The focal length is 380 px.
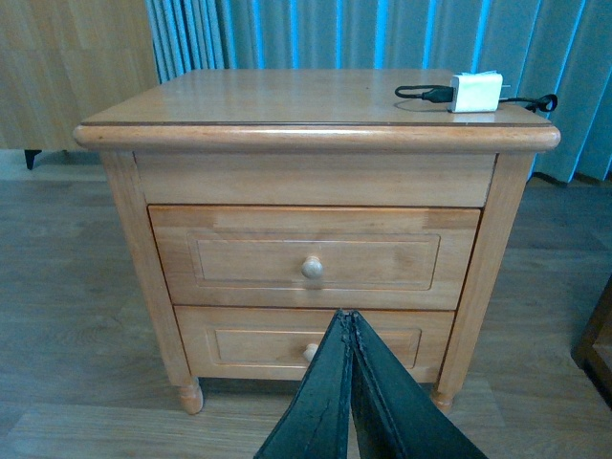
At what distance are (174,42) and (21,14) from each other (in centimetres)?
59.9

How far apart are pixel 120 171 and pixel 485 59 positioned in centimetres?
136.3

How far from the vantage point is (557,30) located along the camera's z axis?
51.19 inches

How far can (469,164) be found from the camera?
39.5cm

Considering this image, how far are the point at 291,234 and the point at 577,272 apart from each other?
0.981m

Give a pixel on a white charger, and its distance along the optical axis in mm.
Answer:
(475,93), 398 mm

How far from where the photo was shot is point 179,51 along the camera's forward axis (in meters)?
1.278

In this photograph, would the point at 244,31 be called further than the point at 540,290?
Yes

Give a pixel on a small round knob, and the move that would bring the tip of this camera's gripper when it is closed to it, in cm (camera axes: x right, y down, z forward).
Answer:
(313, 269), offset (0.0, 1.9, 34.5)

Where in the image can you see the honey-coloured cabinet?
(288,96)

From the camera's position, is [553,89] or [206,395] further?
[553,89]

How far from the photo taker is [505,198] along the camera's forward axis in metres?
0.414

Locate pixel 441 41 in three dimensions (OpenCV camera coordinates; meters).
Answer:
(0.463, -0.662, 1.299)

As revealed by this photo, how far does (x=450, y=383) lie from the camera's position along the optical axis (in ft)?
1.893

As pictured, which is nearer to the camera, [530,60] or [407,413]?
[407,413]

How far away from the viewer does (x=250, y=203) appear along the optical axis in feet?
1.399

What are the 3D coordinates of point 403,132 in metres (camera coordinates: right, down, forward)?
(0.093, -0.099, 0.369)

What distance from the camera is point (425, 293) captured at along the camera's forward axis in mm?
483

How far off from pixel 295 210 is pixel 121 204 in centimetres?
19.9

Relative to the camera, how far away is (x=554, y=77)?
1365 millimetres
